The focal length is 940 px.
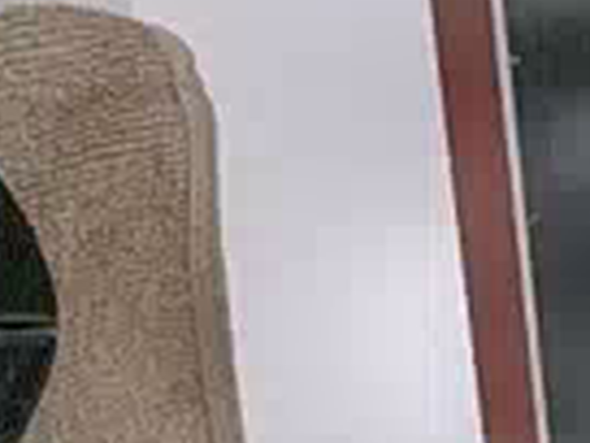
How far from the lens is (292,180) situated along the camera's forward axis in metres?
0.34

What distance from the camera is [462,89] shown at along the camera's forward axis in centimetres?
269.2

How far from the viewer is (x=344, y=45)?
367 mm

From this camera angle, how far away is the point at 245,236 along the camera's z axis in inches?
12.25

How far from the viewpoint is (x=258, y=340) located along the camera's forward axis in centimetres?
31.2

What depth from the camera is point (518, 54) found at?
3.13 metres

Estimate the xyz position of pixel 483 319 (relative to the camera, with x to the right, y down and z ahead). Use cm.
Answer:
(55.9, 29.0, 272.8)

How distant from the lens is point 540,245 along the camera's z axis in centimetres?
322.1

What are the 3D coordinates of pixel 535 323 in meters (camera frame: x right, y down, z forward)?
(0.826, 0.350, 3.149)

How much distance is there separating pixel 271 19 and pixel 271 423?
0.14 meters

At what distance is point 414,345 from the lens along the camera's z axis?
1.316 feet

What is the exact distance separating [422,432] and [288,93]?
0.16 m

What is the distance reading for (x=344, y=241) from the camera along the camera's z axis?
0.36 m

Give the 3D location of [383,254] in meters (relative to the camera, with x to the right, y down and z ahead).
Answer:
(0.037, 0.014, 0.383)
